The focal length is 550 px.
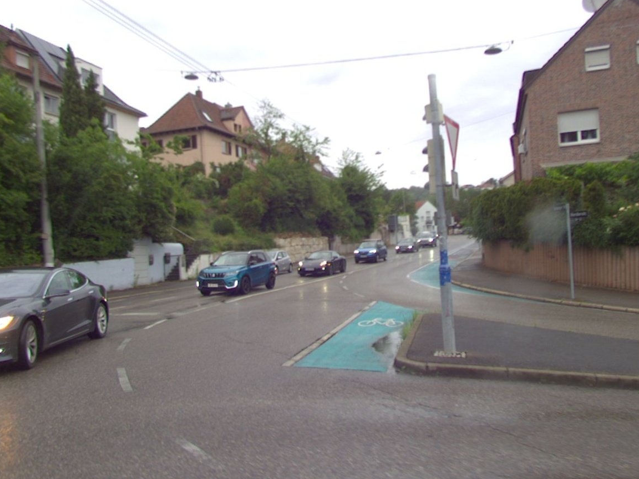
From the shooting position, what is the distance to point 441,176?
797 cm

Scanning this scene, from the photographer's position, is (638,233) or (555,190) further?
(555,190)

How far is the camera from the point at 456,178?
803 centimetres

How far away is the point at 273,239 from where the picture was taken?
46.7 metres

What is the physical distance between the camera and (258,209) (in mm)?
40742

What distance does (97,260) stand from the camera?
2435 centimetres

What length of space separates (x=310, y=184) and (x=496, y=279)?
87.3 ft

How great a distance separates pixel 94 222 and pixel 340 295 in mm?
11362

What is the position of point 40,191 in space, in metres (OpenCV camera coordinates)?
(-10.63, -1.76, 20.91)

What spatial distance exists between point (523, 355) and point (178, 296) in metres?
21.1

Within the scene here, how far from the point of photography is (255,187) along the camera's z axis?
145 feet

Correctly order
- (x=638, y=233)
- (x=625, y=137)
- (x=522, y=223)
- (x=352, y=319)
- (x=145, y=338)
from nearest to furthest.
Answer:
(x=145, y=338) < (x=352, y=319) < (x=638, y=233) < (x=522, y=223) < (x=625, y=137)

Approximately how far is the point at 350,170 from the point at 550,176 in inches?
1857

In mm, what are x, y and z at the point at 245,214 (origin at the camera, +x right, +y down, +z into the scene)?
(-5585, -1794, 41657)

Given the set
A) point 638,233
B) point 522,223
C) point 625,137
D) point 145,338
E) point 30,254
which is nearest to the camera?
point 145,338

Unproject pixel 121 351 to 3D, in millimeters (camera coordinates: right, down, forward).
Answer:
(-3740, 2066, 10351)

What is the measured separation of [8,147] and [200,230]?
16.7 m

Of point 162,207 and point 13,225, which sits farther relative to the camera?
point 162,207

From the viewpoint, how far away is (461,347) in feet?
31.2

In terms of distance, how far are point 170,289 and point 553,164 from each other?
21.5m

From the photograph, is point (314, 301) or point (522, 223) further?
point (522, 223)

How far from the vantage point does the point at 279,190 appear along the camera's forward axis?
47.7m

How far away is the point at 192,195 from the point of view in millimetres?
43184
